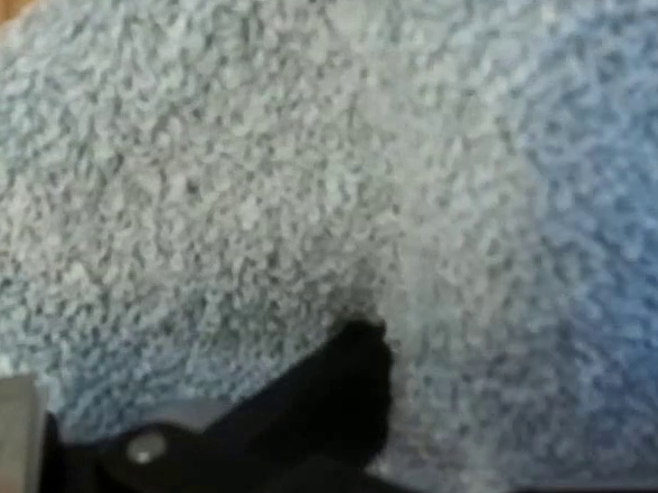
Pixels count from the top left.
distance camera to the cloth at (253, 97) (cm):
13
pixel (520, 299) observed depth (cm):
12
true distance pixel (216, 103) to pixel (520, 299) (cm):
6
